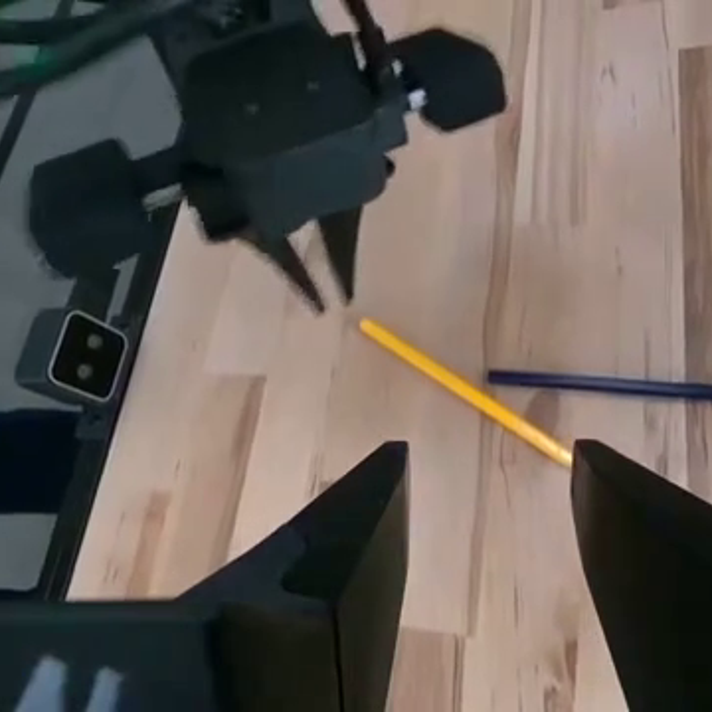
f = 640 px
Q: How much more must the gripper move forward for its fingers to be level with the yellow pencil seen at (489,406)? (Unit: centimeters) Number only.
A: 19.2
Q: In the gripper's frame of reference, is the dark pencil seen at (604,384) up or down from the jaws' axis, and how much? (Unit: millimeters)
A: 64 down
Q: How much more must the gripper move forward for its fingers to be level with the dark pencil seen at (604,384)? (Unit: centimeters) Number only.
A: 18.7
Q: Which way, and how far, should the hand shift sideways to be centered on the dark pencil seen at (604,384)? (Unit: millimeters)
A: 69 right
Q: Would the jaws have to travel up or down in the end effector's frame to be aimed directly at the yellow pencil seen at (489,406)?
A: down
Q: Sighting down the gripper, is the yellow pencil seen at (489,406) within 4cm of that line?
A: no
